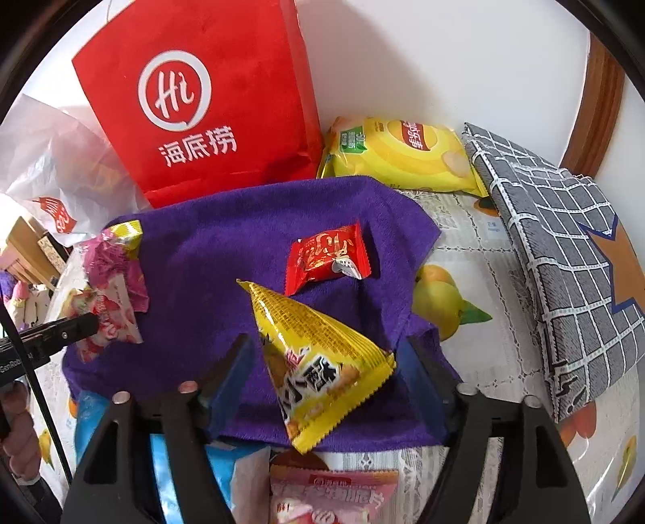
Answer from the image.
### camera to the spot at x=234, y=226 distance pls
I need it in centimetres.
around 24.1 cm

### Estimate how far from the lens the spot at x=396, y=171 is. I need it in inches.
around 9.0 in

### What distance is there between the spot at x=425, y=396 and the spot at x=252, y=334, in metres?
around 0.138 m

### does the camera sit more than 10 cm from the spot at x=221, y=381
no

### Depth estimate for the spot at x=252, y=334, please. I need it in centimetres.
around 17.7 cm

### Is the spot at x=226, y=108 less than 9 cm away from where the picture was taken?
no

